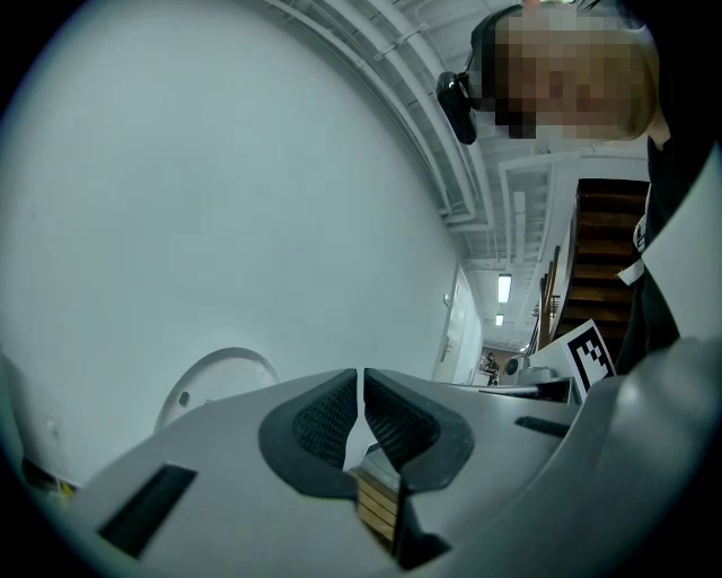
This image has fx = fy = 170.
| the raised lid at pixel <220, 378> z distance from camera | 379 millimetres. |
| pixel <292, 312> z distance from camera | 609 millimetres. |
| pixel <352, 330> z distance from camera | 830 millimetres. |
